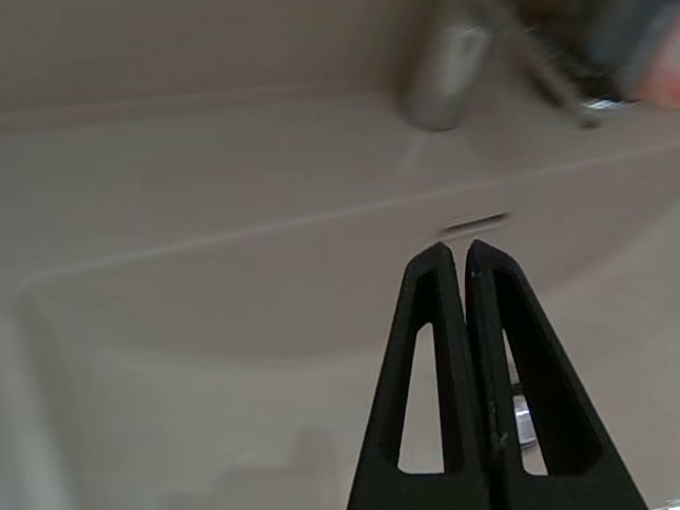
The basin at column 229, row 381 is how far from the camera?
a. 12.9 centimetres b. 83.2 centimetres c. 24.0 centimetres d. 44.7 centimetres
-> d
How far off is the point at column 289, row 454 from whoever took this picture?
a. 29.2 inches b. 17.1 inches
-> b
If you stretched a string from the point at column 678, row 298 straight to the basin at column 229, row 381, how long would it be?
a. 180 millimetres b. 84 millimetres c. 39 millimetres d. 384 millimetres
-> d
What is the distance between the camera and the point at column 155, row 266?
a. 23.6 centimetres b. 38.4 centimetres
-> b
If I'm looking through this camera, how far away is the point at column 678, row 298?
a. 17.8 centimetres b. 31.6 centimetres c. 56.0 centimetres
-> c
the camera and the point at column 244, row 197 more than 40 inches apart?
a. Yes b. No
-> b
